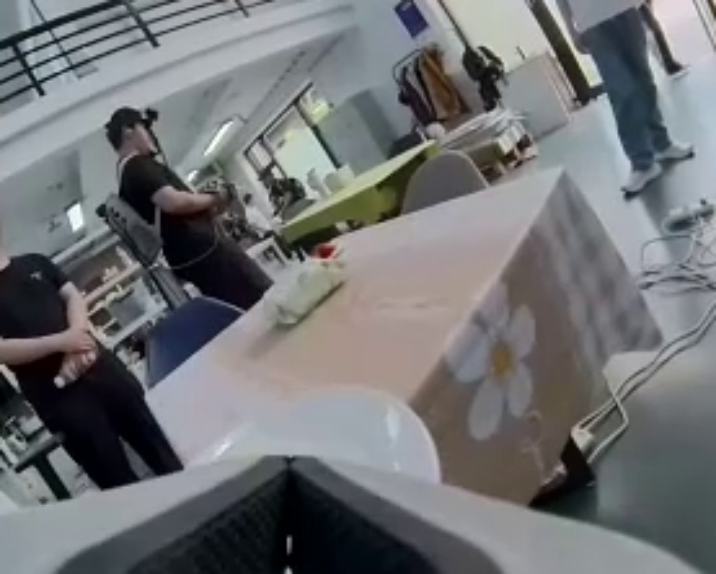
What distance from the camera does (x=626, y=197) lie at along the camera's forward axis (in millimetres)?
1927

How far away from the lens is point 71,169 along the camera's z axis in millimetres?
3319

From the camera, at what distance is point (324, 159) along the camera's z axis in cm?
552.8

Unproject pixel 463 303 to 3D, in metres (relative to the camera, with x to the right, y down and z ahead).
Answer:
(0.119, 0.019, 0.442)

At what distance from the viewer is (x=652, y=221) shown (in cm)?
162.5

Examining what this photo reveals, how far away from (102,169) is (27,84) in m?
1.172

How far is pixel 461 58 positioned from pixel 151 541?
493.4 cm

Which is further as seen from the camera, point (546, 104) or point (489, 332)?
point (546, 104)

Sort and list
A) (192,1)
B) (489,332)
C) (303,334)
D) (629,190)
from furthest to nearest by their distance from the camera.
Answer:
(192,1), (629,190), (303,334), (489,332)

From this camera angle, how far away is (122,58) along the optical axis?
9.646 feet

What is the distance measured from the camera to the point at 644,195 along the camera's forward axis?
6.019ft

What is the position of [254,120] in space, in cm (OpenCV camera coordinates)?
(-149.3, -249.1, 536.4)

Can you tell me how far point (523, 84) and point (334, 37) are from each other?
2.465 meters

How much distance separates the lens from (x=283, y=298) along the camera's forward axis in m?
0.669

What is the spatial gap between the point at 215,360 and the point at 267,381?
24.7cm

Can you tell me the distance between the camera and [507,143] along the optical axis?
3.581m

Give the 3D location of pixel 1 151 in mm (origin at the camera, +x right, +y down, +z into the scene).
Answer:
(-2787, -1063, 2210)

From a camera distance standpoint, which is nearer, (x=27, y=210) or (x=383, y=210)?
(x=383, y=210)

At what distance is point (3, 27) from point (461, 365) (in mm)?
4799

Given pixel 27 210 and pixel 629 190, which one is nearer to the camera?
pixel 629 190

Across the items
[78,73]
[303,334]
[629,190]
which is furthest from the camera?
[78,73]

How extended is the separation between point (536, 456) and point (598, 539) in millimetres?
475

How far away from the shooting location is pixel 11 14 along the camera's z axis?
240.4 cm
